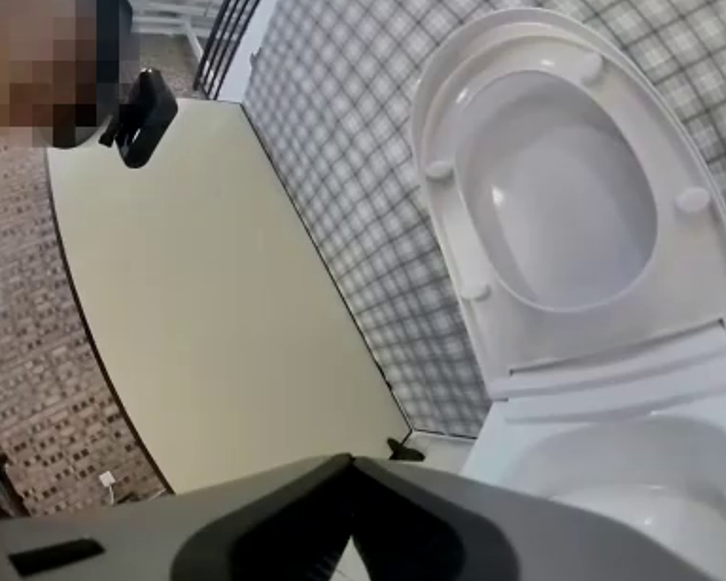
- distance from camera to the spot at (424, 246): 31 inches.
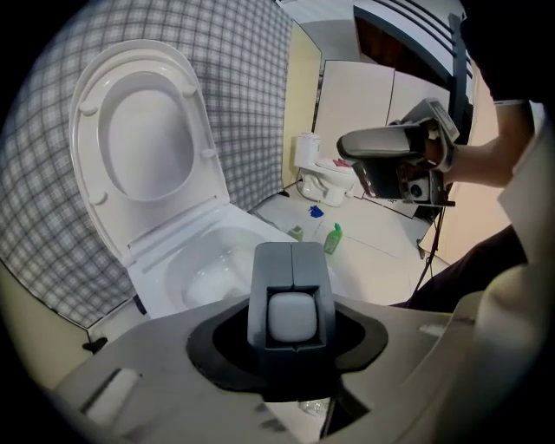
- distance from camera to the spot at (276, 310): 3 inches.
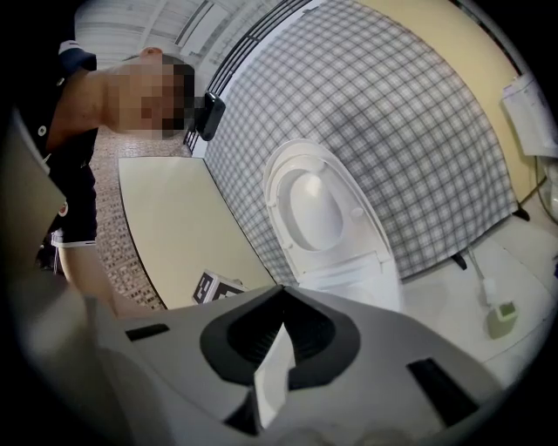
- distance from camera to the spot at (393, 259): 12 inches.
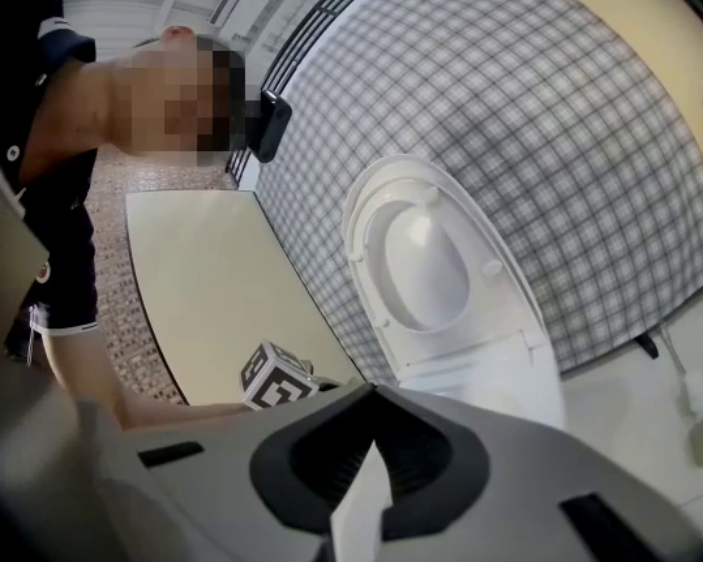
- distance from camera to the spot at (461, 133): 18 inches.
